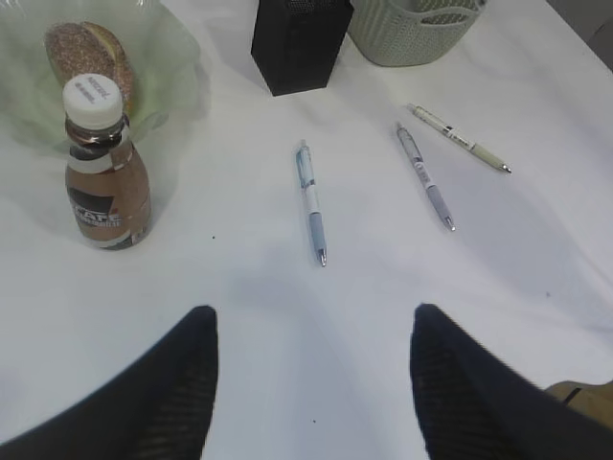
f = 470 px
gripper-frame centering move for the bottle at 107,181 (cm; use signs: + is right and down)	(-14.1, 2.3)
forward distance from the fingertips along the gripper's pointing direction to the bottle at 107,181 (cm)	21.0
